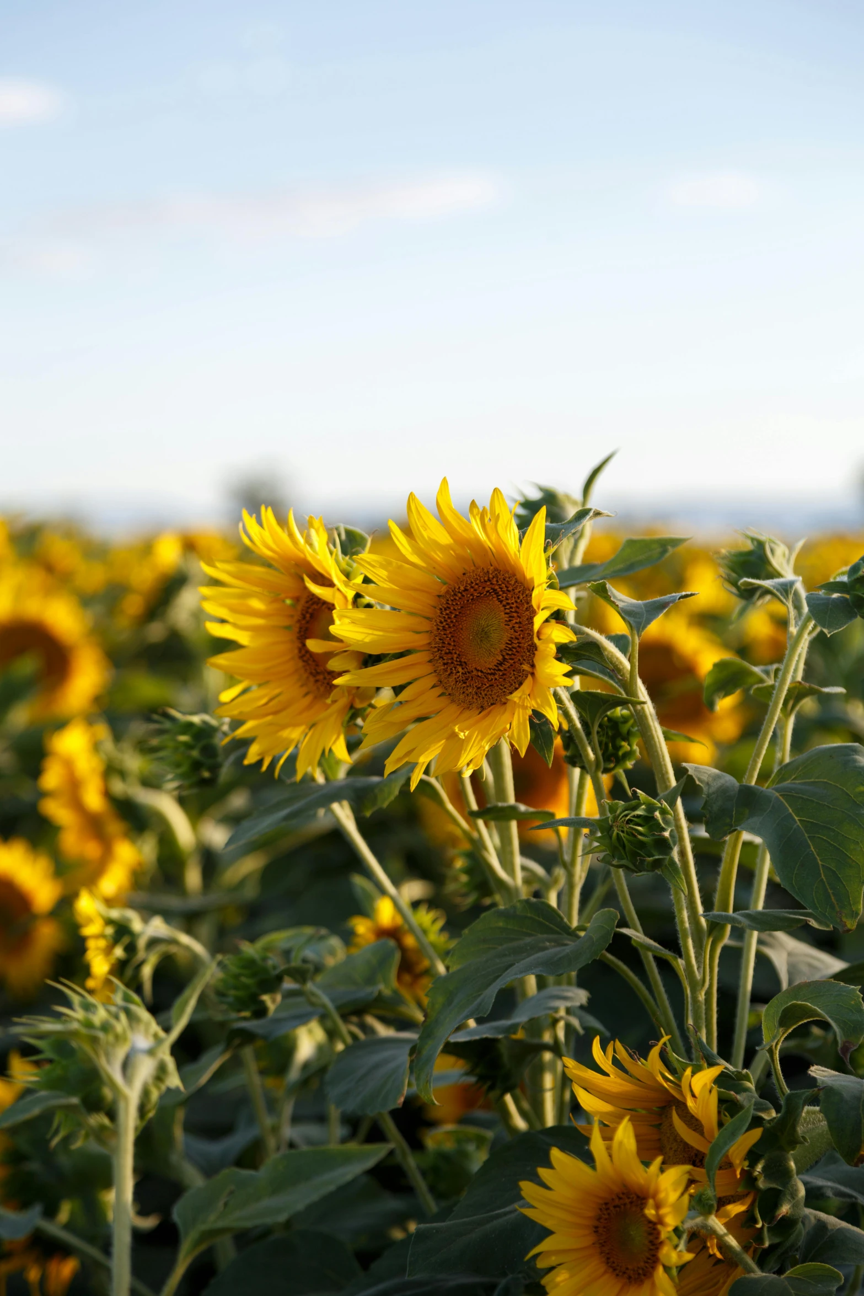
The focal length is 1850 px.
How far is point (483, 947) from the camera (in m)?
0.97
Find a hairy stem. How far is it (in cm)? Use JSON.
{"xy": [384, 880], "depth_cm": 112.8}
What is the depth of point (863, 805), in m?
0.91
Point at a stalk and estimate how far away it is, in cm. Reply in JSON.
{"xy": [737, 839], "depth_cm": 99.4}
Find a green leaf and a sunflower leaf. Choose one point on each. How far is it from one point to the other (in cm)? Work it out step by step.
Green leaf: at (266, 1193), depth ≈ 109.4 cm
Sunflower leaf: at (503, 964), depth ≈ 94.3 cm
Offset across the image ≈ 21.0 cm
Depth offset = 109.4 - 94.3 = 15.1 cm
Distance = sqrt(offset across the image^2 + depth offset^2) = sqrt(21.0^2 + 15.1^2) = 25.9 cm
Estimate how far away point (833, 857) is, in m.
0.90
